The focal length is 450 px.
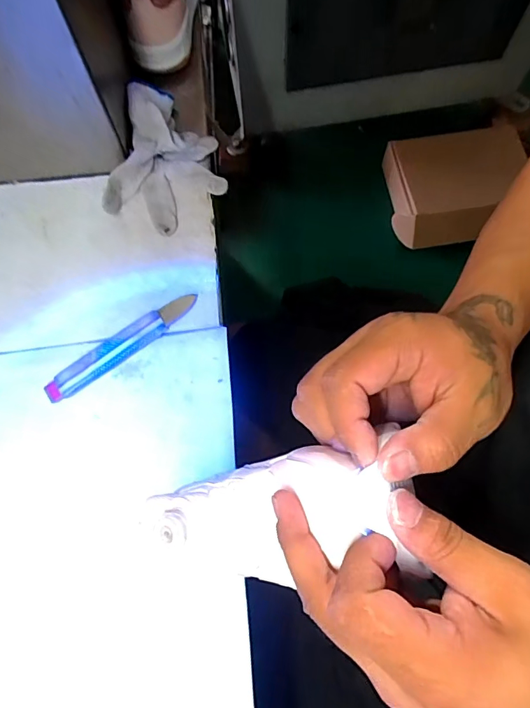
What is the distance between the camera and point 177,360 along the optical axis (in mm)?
443

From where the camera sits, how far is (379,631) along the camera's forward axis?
0.178 meters

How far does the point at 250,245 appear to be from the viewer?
4.494 feet

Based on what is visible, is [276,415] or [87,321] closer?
[87,321]

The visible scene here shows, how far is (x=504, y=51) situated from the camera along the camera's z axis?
4.000ft

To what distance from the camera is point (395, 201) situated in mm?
1245

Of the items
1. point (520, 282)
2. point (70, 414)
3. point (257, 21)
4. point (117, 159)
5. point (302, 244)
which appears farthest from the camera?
point (302, 244)

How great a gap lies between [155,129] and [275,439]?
0.436 meters

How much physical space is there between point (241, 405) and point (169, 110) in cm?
39.2

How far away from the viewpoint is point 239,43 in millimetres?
1015

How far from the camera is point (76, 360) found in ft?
1.455

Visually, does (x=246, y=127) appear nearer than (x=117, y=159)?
No

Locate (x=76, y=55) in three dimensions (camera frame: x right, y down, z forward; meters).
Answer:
(-0.157, -0.248, 0.375)

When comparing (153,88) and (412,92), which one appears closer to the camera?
(153,88)

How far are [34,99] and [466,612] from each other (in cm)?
50.6

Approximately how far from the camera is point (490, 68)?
4.121 feet

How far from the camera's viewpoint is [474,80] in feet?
4.183

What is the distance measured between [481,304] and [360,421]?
0.123m

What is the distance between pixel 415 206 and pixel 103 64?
0.936 meters

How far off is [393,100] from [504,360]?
122.7 cm

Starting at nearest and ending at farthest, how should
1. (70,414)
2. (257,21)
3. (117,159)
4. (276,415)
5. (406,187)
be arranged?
1. (70,414)
2. (117,159)
3. (276,415)
4. (257,21)
5. (406,187)

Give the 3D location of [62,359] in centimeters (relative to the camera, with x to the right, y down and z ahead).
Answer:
(-20.0, 0.5, 44.5)

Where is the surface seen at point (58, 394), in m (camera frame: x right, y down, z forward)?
(-0.193, 0.038, 0.421)
